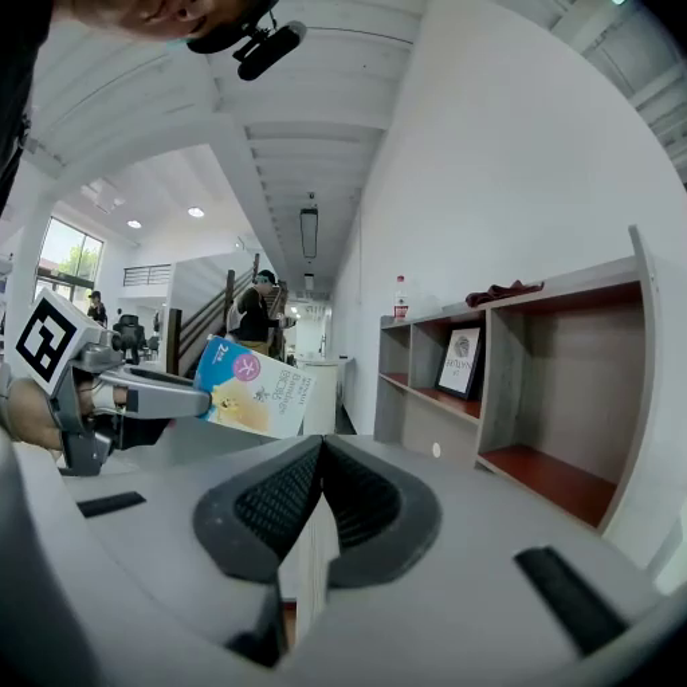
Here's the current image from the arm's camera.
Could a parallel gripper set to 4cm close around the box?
no
